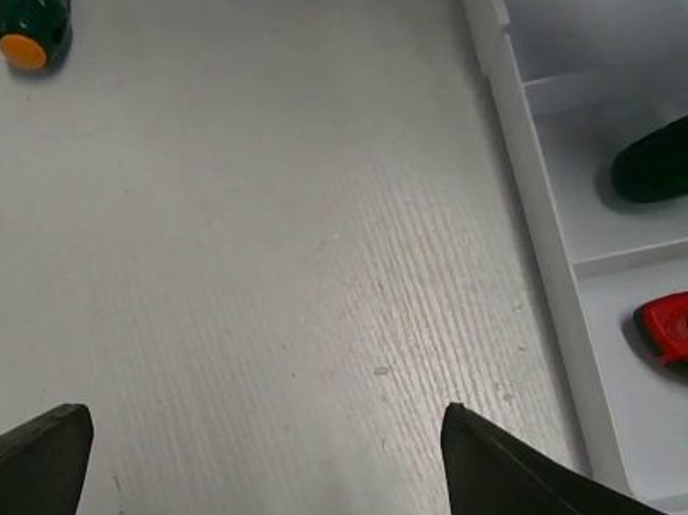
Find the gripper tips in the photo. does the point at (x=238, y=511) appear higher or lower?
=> Lower.
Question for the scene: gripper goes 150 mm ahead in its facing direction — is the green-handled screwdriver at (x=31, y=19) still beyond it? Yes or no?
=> Yes.
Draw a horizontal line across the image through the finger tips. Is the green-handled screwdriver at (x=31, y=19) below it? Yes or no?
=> No.
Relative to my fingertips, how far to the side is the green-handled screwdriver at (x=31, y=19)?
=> 120 mm to the left.
